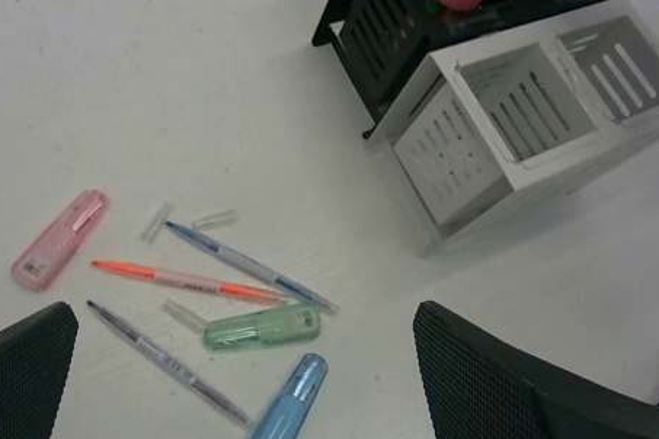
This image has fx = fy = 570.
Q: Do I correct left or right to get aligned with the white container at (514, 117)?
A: Right
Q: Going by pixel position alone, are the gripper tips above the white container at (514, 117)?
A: Nope
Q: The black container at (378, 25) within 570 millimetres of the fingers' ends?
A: Yep
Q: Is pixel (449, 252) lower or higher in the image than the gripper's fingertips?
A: Higher
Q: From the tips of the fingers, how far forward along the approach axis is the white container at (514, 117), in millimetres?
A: 281 millimetres
